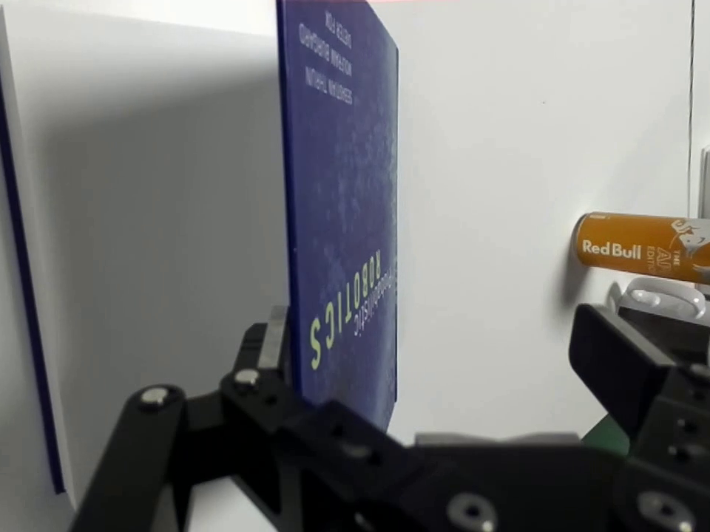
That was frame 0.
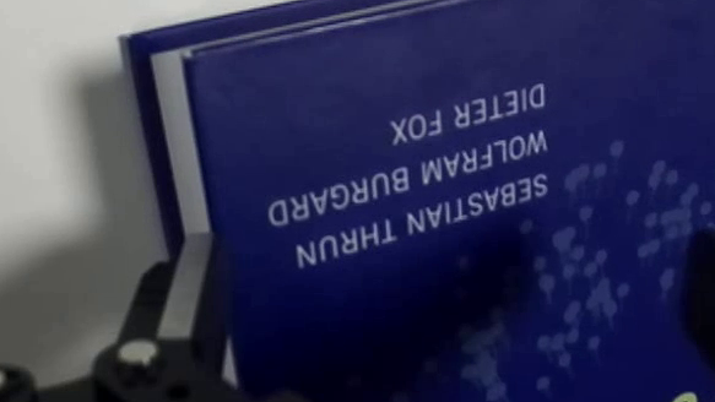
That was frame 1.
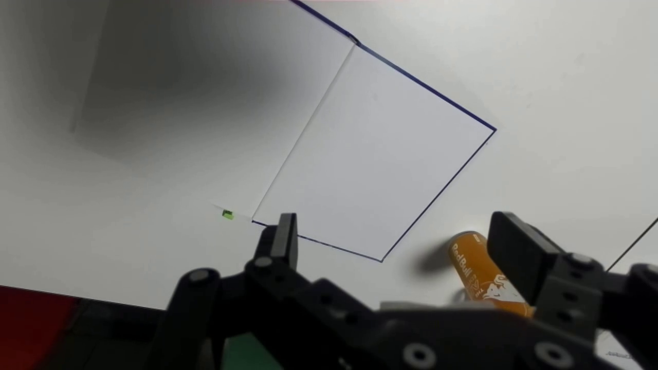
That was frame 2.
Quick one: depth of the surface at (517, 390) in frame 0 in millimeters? 501
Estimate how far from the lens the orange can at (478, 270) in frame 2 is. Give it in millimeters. 433
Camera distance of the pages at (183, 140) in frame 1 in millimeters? 153
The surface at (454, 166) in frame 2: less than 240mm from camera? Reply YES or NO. NO.
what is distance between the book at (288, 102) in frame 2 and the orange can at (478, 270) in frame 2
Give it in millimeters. 305
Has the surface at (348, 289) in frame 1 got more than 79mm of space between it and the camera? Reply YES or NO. YES.
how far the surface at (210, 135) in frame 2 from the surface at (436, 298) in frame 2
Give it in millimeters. 421
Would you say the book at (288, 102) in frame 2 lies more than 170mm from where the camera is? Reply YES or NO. YES.
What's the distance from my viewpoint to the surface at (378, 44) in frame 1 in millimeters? 154
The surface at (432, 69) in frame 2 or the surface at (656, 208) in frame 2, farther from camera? surface at (656, 208) in frame 2
